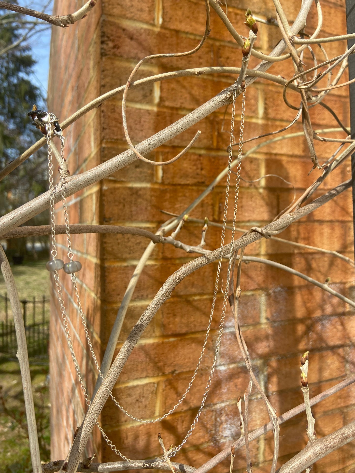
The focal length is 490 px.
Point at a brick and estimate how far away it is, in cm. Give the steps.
Position in the image: (216, 393)
Edge pixels: (161, 399), (248, 379)
Apparent size = sqrt((248 - 161)**2 + (399 - 379)**2) = 89 px
Real size ~ 17.5 cm
Distance = focal length * real size / apparent size = 490 * 17.5 / 89 = 96.3 cm
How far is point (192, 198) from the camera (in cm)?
95.9
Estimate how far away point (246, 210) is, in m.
1.008
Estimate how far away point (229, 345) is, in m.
0.986
